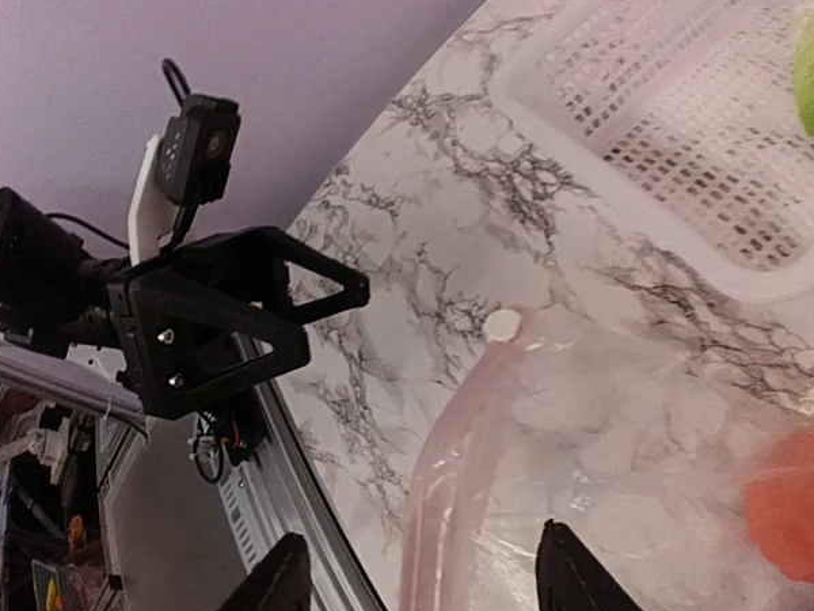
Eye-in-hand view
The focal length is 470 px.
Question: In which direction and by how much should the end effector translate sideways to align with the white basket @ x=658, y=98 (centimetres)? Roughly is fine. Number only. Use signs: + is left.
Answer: -21

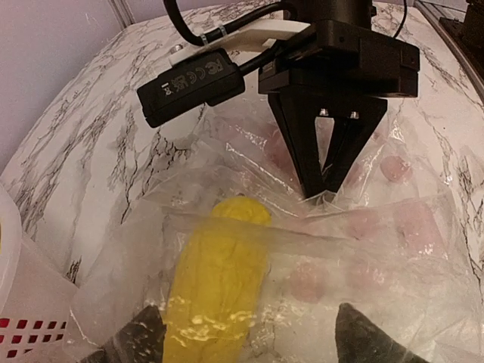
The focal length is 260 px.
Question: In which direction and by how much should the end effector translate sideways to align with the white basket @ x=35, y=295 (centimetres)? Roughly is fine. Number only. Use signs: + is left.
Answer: +11

